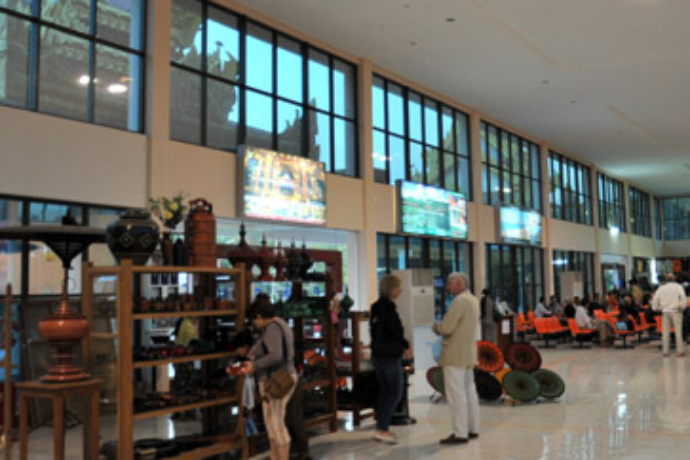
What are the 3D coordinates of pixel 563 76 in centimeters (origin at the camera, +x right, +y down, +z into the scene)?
(448, -314, 1547)

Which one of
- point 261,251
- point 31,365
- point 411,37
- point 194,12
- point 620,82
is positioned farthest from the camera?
point 620,82

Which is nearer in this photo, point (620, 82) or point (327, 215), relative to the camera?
point (327, 215)

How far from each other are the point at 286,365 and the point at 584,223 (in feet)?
70.6

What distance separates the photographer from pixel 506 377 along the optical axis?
360 inches

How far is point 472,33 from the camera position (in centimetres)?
1263

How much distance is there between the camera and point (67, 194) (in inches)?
357

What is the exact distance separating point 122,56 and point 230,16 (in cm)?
221

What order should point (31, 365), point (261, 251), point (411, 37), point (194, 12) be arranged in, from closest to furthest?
point (261, 251) → point (31, 365) → point (194, 12) → point (411, 37)

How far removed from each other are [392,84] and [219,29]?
508 centimetres

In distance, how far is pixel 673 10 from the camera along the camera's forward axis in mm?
11469

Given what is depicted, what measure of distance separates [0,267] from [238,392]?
341cm

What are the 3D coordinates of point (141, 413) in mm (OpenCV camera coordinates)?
(-1554, 1406, 6190)

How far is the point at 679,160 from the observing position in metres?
26.1

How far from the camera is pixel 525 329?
1733cm

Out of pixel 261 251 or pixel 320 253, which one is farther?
pixel 320 253

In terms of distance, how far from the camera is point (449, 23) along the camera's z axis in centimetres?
1216

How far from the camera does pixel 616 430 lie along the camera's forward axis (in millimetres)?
7298

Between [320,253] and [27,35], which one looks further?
[320,253]

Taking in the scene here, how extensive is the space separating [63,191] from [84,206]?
0.40 meters

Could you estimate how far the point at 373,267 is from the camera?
1416cm

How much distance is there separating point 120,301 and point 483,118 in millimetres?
14657

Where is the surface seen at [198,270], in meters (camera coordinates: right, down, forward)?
(-1.22, 0.34, 6.67)
